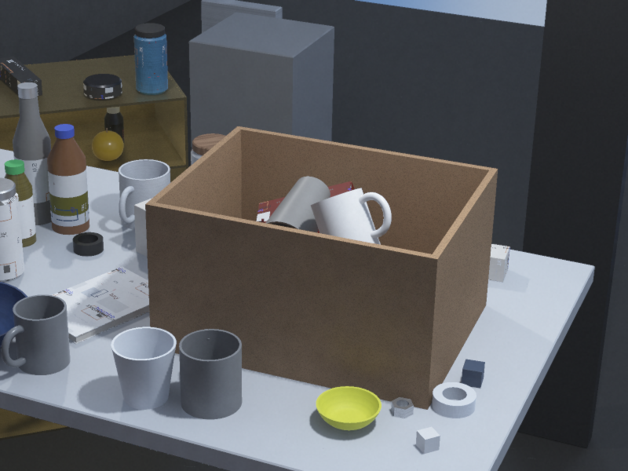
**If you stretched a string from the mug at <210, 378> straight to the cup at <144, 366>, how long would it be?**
approximately 0.08 m

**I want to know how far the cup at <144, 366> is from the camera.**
approximately 1.72 m

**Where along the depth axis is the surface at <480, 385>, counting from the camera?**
approximately 1.82 m

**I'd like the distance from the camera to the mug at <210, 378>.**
approximately 1.71 m

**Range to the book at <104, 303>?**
approximately 1.98 m

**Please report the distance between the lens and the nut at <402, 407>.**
approximately 1.75 m

